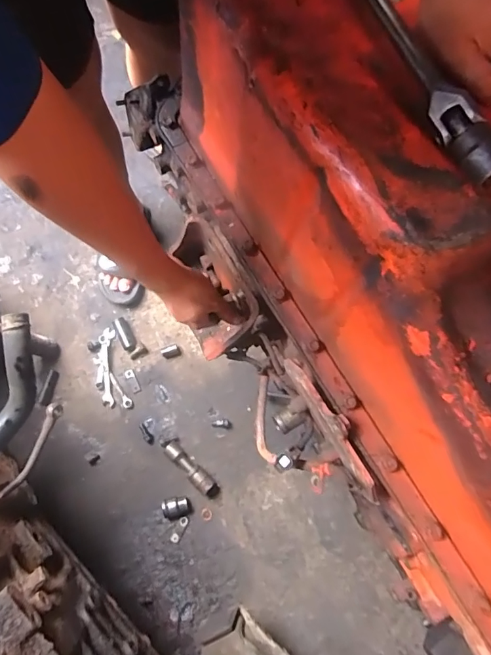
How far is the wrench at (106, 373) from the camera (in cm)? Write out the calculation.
Edges: (105, 329), (107, 407)
Actual size across the line of sight ≈ 18.7 cm
Size in pixels = √((107 - 105)² + (407 - 329)²) = 78 px
Focal length ≈ 430 px
Depth = focal length · actual size / size in pixels = 430 · 18.7 / 78 = 103.1 cm
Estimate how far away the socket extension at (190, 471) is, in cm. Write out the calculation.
Edges: (164, 440), (216, 496)
Actual size across the line of sight ≈ 16.7 cm
Size in pixels = √((216 - 164)² + (496 - 440)²) = 76 px
Depth = focal length · actual size / size in pixels = 430 · 16.7 / 76 = 94.5 cm
